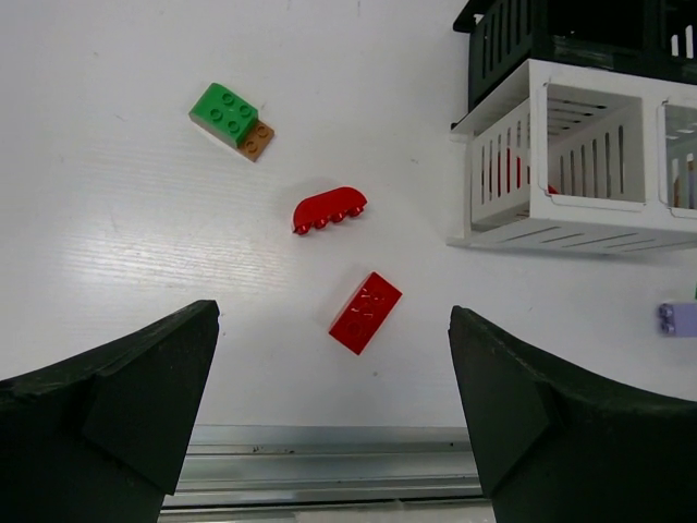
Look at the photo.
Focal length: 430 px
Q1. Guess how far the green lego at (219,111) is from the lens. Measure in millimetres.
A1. 333 mm

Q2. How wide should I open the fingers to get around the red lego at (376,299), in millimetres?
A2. 31 mm

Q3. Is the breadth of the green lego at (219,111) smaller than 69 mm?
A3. Yep

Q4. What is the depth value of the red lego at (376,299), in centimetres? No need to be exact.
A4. 35 cm

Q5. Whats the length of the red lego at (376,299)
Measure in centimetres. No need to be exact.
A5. 6 cm

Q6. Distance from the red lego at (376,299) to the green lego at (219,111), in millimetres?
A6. 194 mm

